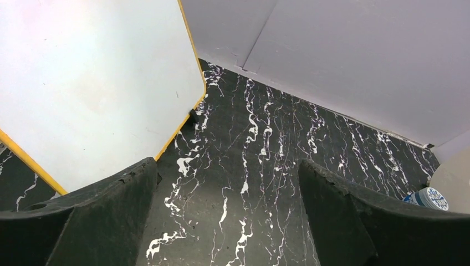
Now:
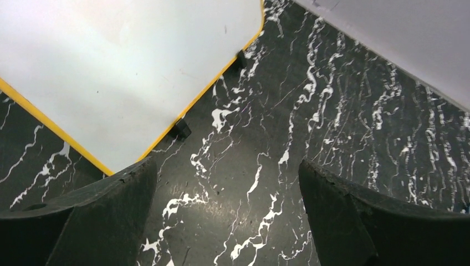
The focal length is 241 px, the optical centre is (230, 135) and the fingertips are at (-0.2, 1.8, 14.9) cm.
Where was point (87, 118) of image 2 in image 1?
[76, 171]
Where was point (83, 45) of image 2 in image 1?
[73, 114]
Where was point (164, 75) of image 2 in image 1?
[134, 133]
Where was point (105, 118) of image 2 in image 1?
[90, 171]
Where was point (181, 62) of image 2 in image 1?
[146, 122]
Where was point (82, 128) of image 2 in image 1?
[72, 180]
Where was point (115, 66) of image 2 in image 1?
[96, 128]
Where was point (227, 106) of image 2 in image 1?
[189, 154]
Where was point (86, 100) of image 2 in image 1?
[75, 156]
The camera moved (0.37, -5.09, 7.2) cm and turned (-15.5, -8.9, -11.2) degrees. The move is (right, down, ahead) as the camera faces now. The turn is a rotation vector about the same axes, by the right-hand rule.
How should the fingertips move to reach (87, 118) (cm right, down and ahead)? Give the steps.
Match in image 1: (76, 171)
Lens distortion: small
Corrected for the turn = (76, 171) rotated by (15.5, 8.9, 11.2) degrees = (125, 80)
Parallax in x = 125 - 87 = 38 px
Pixels from centre = 125 - 230 = -105 px
Depth = (focal length * move right - pixels from centre * move ahead) / parallax = (241 * 0.37 - (-105) * 7.2) / 38 = (89.17 - (-756)) / 38 = 845.17 / 38 = 22.2 cm
Right of the camera: about -13.4 cm
Down from the camera: about -1.5 cm
Offset = (right, down, depth) - fingertips = (-13.4, -1.5, 22.2) - (-0.2, 1.8, 14.9) = (-13.2, -3.3, 7.3) cm
Between the fingers? no
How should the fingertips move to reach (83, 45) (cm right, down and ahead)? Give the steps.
Match in image 1: (73, 114)
Lens distortion: small
Corrected for the turn = (73, 114) rotated by (15.5, 8.9, 11.2) degrees = (125, 23)
Parallax in x = 125 - 83 = 42 px
Pixels from centre = 125 - 230 = -105 px
Depth = (focal length * move right - pixels from centre * move ahead) / parallax = (241 * 0.37 - (-105) * 7.2) / 42 = (89.17 - (-756)) / 42 = 845.17 / 42 = 20.1 cm
Right of the camera: about -12.5 cm
Down from the camera: about -7.6 cm
Offset = (right, down, depth) - fingertips = (-12.5, -7.6, 20.1) - (-0.2, 1.8, 14.9) = (-12.3, -9.4, 5.2) cm
Between the fingers? no
